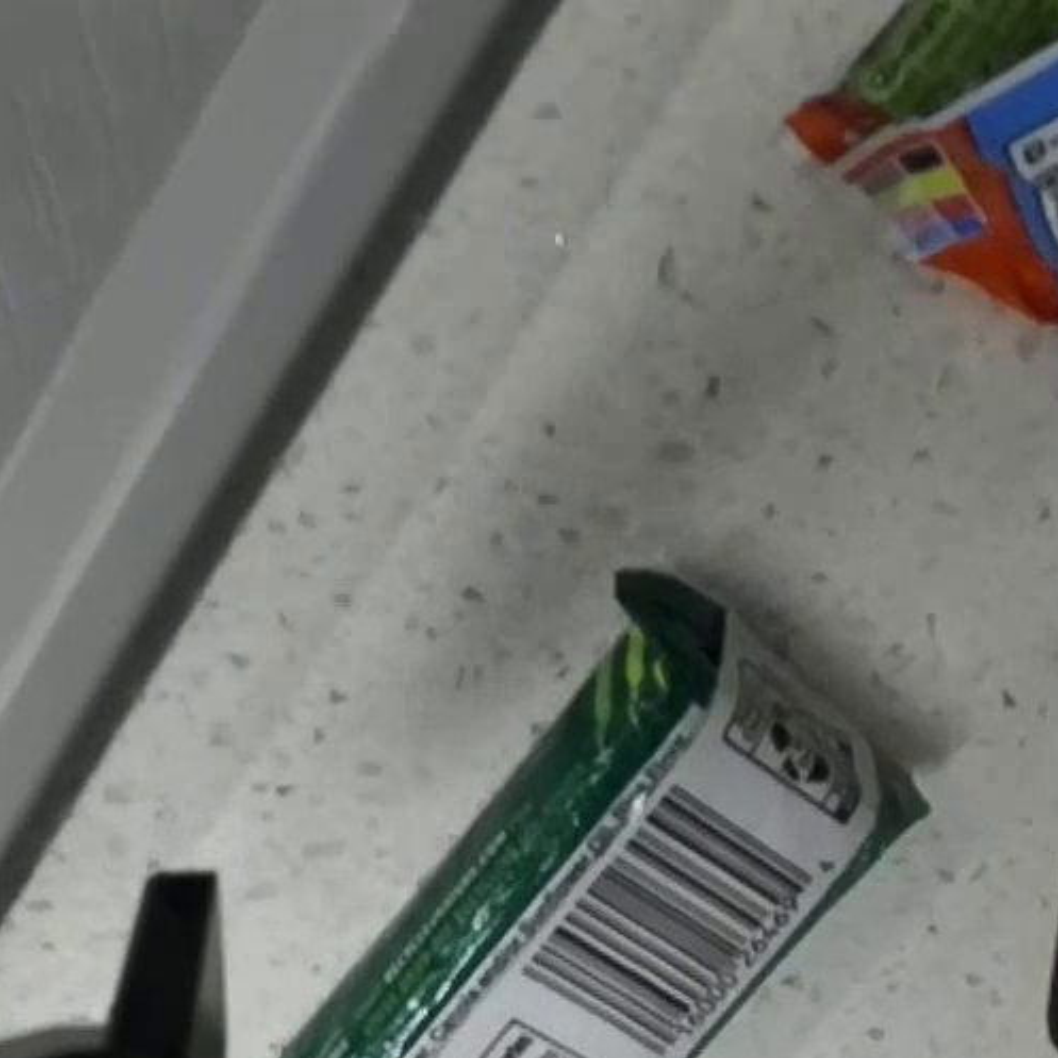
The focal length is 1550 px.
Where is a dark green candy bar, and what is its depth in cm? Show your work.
Position in the image: (590, 937)
Edge pixels: (454, 848), (716, 1034)
Span in pixels = √((716 - 454)² + (1034 - 848)²) = 321 px
Physical span ≈ 4.3 cm
Distance = focal length · physical span / span in pixels = 1550 · 4.3 / 321 = 20.8 cm
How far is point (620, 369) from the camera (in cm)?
19.3
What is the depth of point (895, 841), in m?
0.204
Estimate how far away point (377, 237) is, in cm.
18.3
